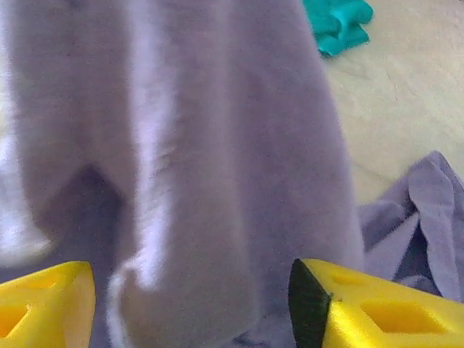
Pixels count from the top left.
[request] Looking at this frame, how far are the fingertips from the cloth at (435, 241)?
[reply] The straight-line distance between the gripper tips and the cloth at (435, 241) is 31.2 cm.
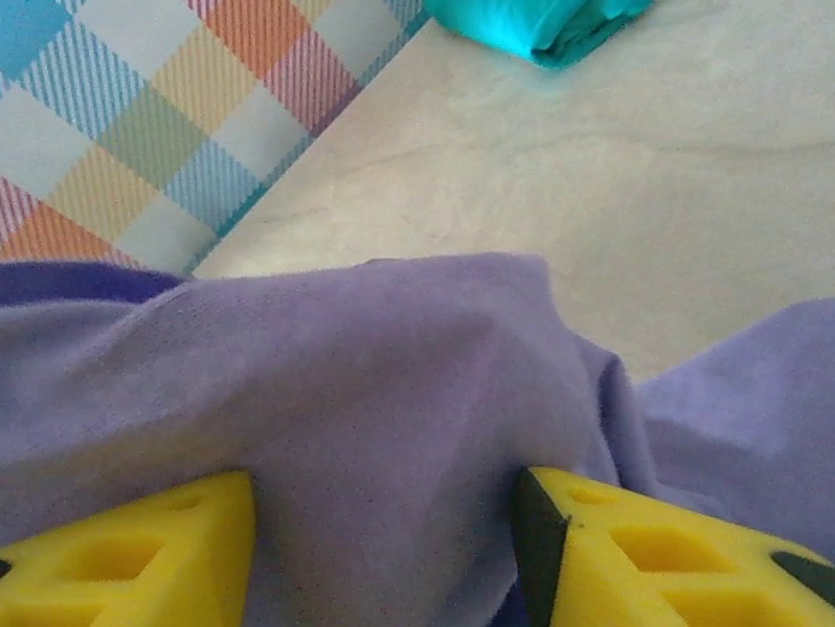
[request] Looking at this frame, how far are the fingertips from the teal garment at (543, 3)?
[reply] The straight-line distance between the gripper tips and the teal garment at (543, 3) is 43.9 cm.
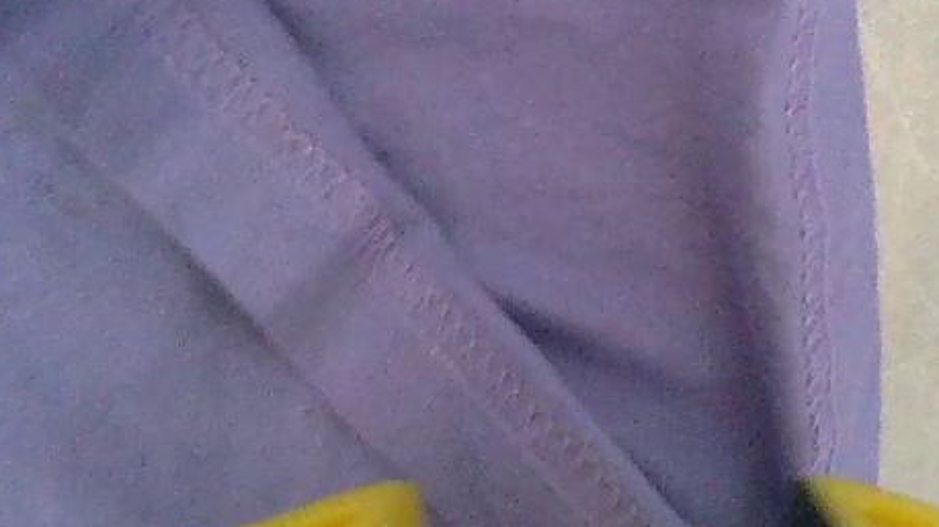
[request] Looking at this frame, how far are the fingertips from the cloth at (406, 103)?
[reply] The straight-line distance between the gripper tips and the cloth at (406, 103) is 6.0 cm.
